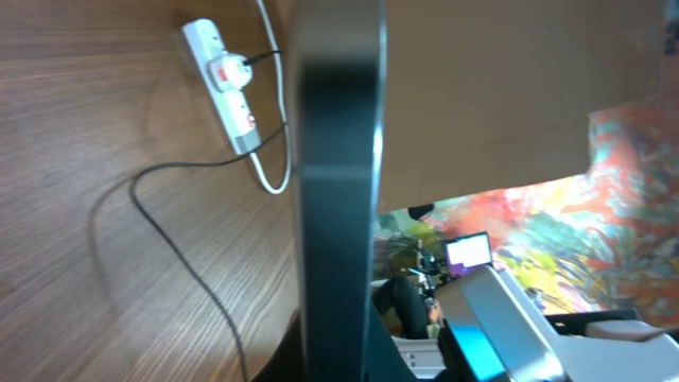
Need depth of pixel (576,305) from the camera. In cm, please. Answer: ~267.8 centimeters
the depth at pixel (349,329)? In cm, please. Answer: ~5.8 centimeters
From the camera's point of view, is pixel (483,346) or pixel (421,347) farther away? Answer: pixel (421,347)
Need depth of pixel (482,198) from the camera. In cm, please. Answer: ~251.2 centimeters
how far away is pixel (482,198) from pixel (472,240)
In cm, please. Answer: ~31.2 centimeters
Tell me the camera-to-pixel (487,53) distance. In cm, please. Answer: ~81.5 centimeters
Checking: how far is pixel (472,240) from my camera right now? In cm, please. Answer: ~253.0 centimeters
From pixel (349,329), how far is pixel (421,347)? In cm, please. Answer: ~47.9 centimeters
